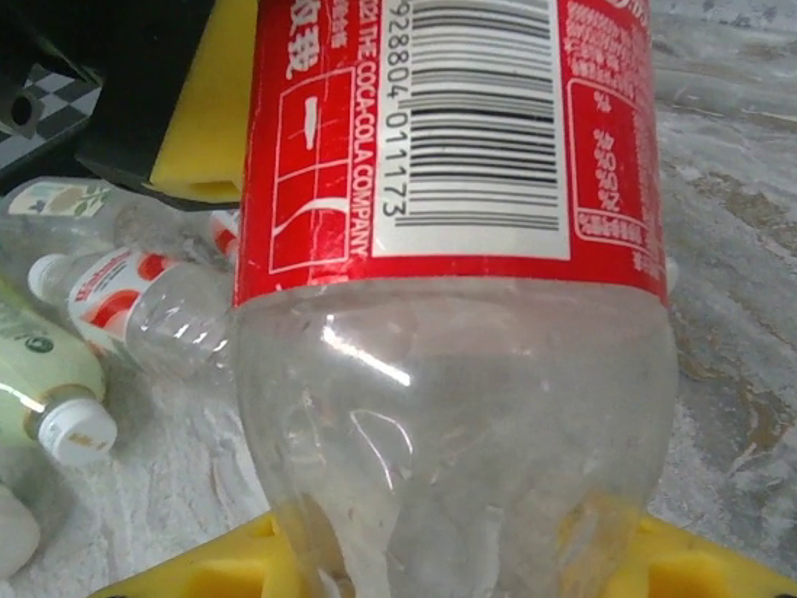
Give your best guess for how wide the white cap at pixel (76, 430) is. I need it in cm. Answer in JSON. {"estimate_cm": 3.4}
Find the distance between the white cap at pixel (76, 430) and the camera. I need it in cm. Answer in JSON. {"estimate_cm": 27.4}
